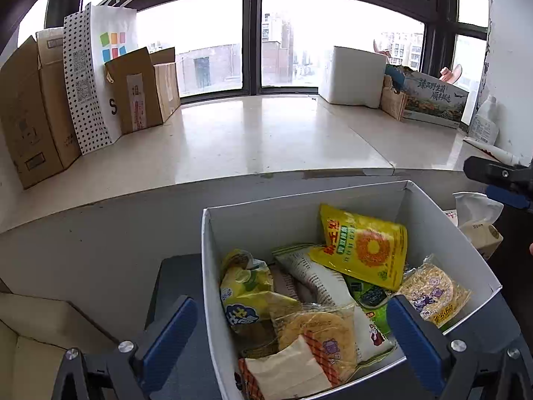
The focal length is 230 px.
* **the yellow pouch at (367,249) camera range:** 269 millimeters.
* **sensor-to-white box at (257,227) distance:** 277 millimeters.
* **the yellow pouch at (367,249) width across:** 78 millimeters.
